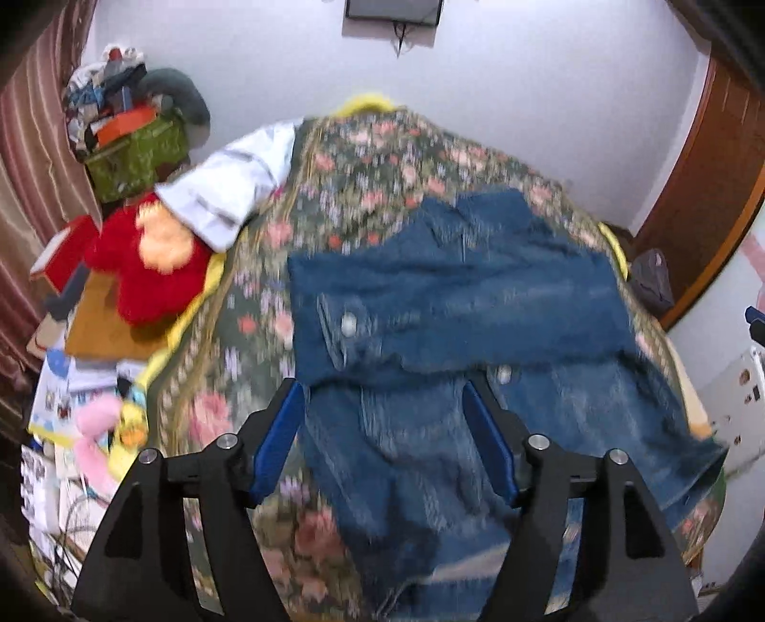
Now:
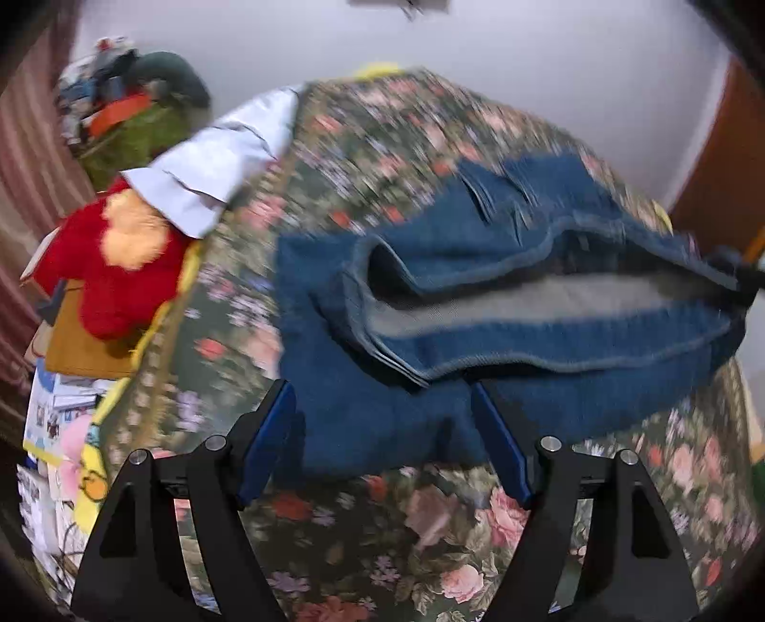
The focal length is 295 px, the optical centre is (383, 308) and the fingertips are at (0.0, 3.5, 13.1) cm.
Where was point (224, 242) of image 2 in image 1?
[246, 254]
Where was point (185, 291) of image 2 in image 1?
[214, 289]
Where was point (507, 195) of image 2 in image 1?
[456, 224]
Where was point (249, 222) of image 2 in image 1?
[264, 241]
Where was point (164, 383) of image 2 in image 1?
[209, 350]
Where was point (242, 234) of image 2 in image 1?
[260, 249]
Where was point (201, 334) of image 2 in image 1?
[238, 317]
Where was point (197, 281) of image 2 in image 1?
[229, 280]
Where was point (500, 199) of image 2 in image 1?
[451, 228]
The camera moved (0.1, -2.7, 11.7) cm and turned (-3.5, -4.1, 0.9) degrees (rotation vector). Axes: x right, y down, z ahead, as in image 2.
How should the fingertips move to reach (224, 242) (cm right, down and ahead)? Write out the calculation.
Same point in image 1: (246, 254)
Lens distortion: too large to triangulate
Depth: about 26.0 cm
Right of the camera: about -16.0 cm
Down from the camera: about -6.6 cm
From the fingertips = (right, down, depth) - fingertips = (-16.0, -6.6, 26.0) - (0.0, 3.5, 13.1) = (-16.0, -10.1, 12.9) cm
Between the fingers? no
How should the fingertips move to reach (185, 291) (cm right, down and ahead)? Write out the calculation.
Same point in image 1: (214, 289)
Lens distortion: too large to triangulate
Depth: about 22.0 cm
Right of the camera: about -17.8 cm
Down from the camera: about -1.5 cm
From the fingertips = (right, down, depth) - fingertips = (-17.8, -1.5, 22.0) - (0.0, 3.5, 13.1) = (-17.8, -5.0, 8.9) cm
Between the fingers? no
